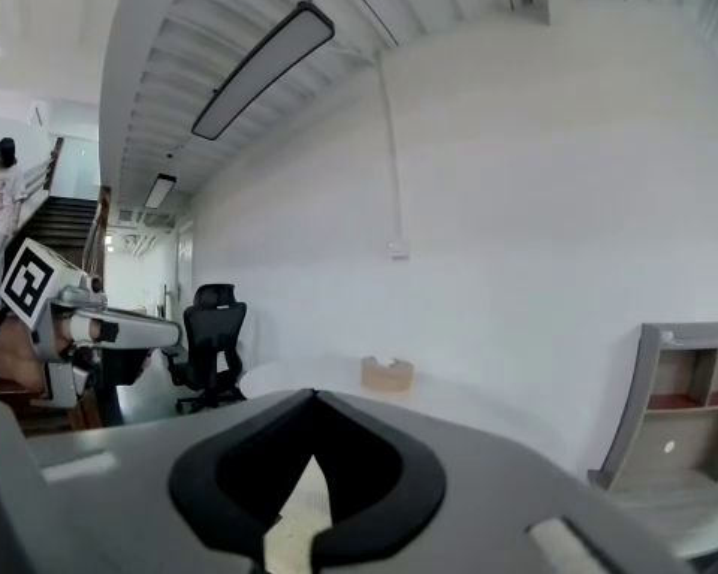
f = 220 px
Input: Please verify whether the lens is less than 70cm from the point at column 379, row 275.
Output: no
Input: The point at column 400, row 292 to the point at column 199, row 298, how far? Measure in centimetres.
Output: 137.8
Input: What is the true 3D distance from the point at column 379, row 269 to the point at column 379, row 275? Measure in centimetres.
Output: 2.9
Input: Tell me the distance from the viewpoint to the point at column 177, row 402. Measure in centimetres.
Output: 151.0
